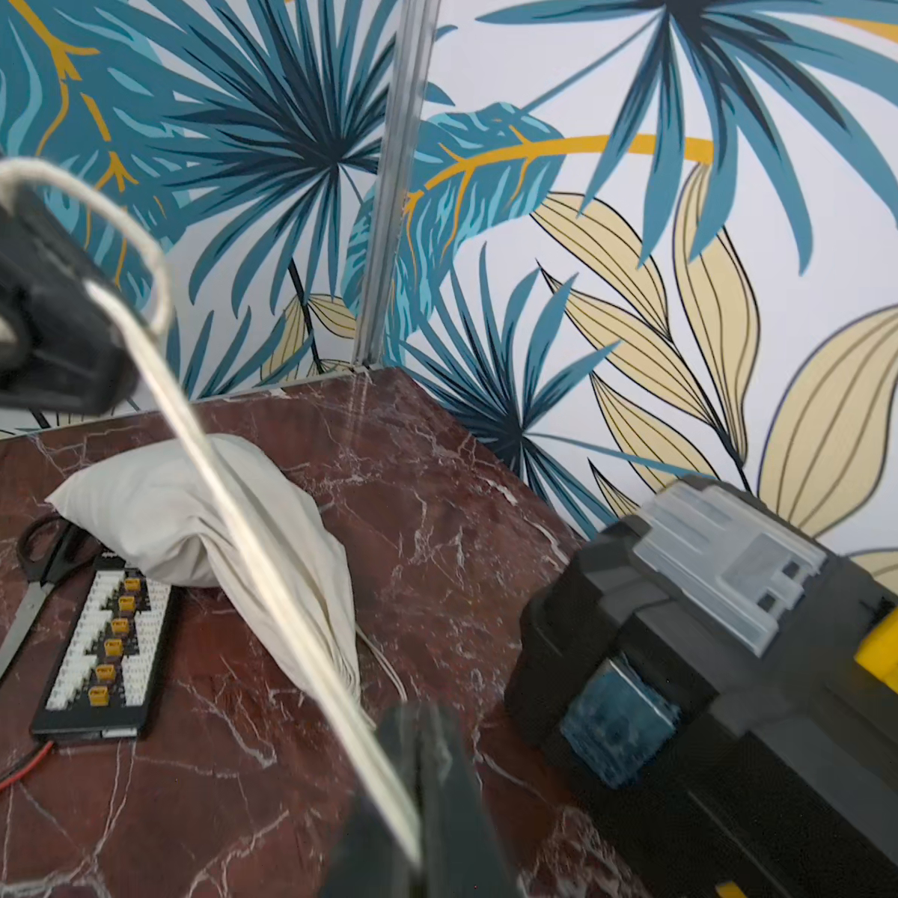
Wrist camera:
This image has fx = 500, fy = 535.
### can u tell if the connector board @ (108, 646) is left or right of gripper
The answer is left.

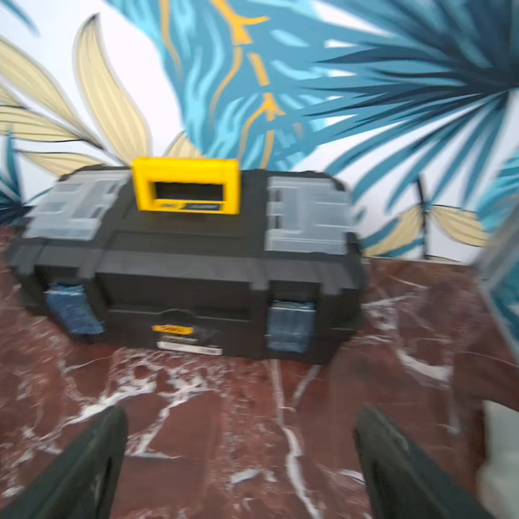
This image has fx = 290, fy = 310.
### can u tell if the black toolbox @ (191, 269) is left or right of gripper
The answer is left.

